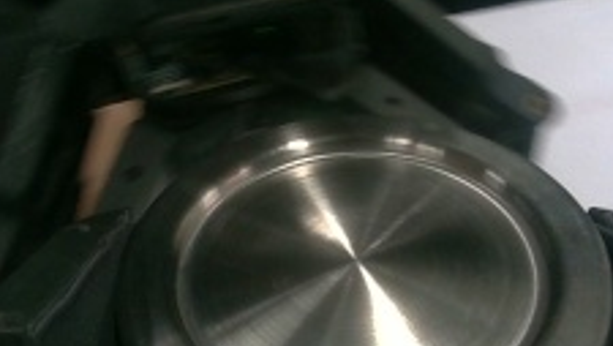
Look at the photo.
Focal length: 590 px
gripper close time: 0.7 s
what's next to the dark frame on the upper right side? A plain white surface is next to the dark frame there.
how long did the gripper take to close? The gripper took 0.7 s to close.
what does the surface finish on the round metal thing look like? It has fine circular brushed lines, with bright streaks of light fanning out from the centre.
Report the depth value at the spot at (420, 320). Around 7.2 centimetres.
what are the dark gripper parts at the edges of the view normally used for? gripping and holding objects
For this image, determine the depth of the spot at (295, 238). Around 8.1 centimetres.
